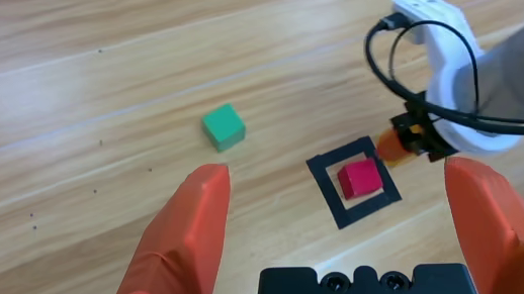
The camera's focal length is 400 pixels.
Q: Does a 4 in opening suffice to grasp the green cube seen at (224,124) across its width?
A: Yes
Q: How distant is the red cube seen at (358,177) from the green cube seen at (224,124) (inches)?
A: Approx. 7.2 in
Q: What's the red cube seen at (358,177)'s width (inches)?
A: Approx. 2.1 in
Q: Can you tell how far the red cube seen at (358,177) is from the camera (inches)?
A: Approx. 20.2 in
